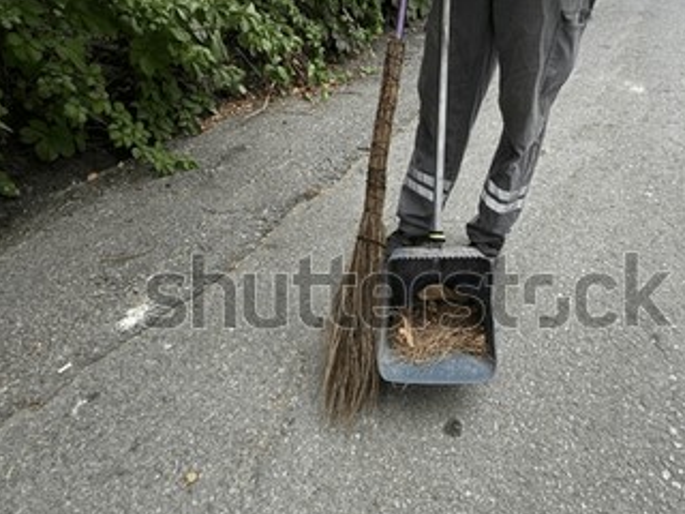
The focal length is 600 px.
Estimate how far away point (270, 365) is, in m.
1.284
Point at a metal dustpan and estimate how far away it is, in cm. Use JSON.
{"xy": [442, 277], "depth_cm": 125.4}
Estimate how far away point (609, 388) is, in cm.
127.6
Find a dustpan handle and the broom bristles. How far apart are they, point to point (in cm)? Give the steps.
Dustpan handle: at (442, 99), depth ≈ 132.8 cm
Broom bristles: at (360, 275), depth ≈ 128.4 cm
Offset in the image plane ≈ 42.8 cm
Depth offset = 132.8 - 128.4 = 4.4 cm
Straight-line distance = sqrt(offset in the image plane^2 + depth offset^2) = sqrt(42.8^2 + 4.4^2) = 43.0 cm
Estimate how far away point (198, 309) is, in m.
1.390
